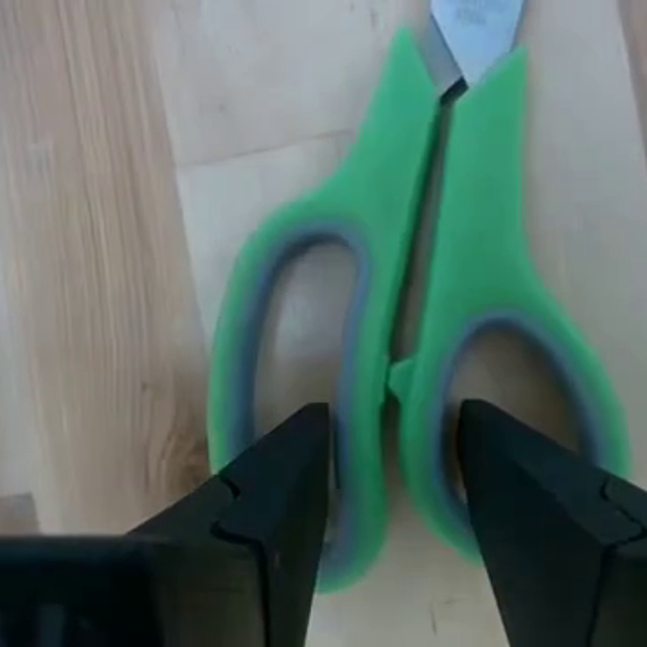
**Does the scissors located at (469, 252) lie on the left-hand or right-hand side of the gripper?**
right

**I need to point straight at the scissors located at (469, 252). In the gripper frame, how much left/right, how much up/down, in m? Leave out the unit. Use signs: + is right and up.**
(0.012, 0.033)

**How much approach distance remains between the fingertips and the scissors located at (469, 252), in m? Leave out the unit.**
0.005

